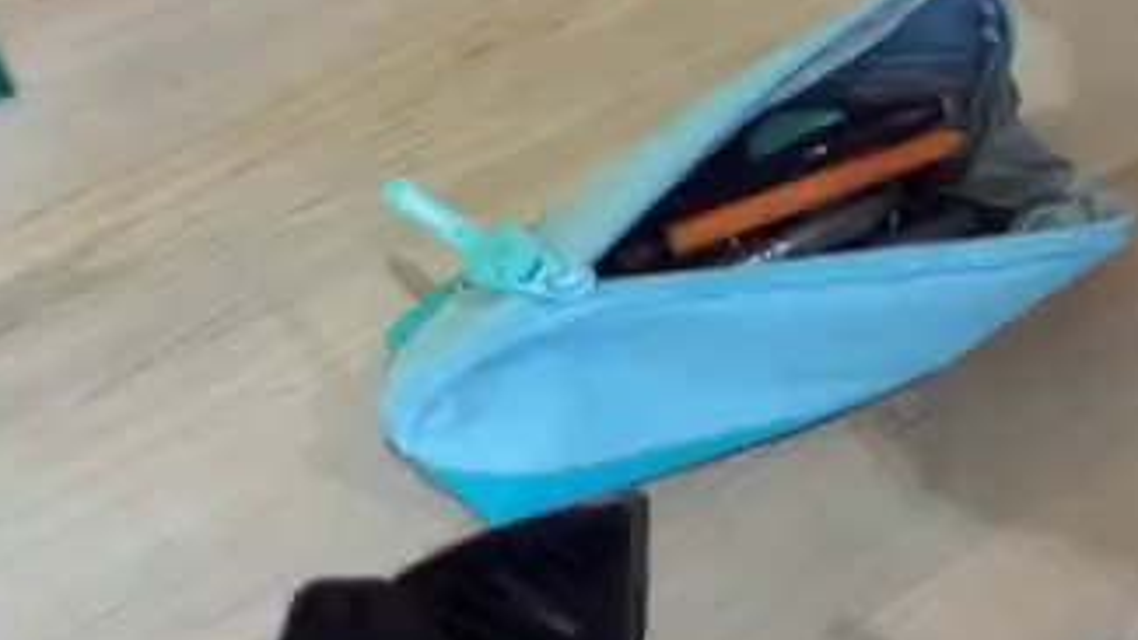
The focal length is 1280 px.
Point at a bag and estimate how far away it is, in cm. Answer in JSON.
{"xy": [583, 379], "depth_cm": 35.7}
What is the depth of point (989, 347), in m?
0.457
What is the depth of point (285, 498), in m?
0.397
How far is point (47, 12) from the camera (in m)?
0.424
